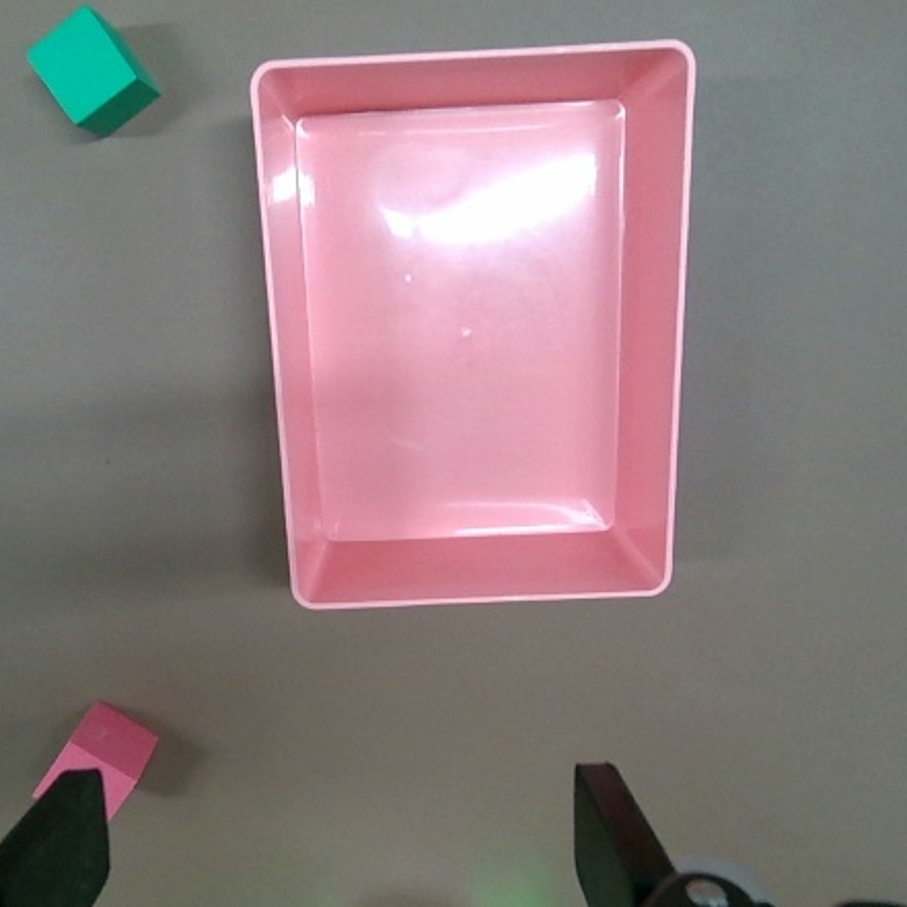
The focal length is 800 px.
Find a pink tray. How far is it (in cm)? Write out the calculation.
Position in the image: (671, 321)
Edges: (470, 54), (498, 601)
Span in the image = sqrt((498 - 470)^2 + (601 - 54)^2) = 548 px
Actual span: about 32.2 cm
Depth = focal length * actual span / span in the image = 800 * 32.2 / 548 = 47.0 cm
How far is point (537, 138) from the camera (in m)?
0.522
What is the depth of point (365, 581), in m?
0.538
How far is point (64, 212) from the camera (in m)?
0.540
